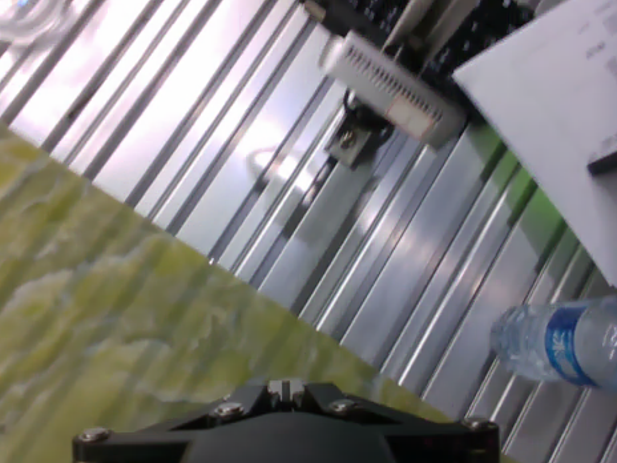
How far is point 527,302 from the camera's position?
518 millimetres

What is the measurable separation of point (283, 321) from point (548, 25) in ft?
1.091

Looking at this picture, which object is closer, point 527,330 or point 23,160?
point 527,330

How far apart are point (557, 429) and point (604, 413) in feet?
0.144

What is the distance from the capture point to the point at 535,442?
50.0 centimetres

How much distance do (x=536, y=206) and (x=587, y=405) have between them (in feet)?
0.562

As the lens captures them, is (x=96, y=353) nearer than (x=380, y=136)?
Yes

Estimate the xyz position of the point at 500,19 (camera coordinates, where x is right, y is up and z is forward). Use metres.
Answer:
(0.168, 0.185, 0.529)

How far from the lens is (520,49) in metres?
0.509

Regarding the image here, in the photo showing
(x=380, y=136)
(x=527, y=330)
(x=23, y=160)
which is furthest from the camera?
(x=380, y=136)

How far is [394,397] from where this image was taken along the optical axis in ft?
1.603

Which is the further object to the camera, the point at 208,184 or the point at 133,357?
the point at 208,184

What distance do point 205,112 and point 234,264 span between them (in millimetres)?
131

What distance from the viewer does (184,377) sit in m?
0.469

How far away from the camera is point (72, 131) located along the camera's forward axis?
0.488 metres

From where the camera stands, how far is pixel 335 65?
0.327 m

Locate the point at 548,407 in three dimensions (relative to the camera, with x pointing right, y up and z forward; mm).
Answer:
(199, -146, 506)

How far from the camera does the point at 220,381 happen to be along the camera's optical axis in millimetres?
472

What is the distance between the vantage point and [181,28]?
1.685 feet

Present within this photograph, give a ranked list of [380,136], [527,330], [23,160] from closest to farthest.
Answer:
[527,330]
[23,160]
[380,136]

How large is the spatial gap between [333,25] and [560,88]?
199 millimetres

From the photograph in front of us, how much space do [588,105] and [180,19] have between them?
34.9 cm

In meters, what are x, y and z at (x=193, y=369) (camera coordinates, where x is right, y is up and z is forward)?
(-0.090, -0.108, 0.471)
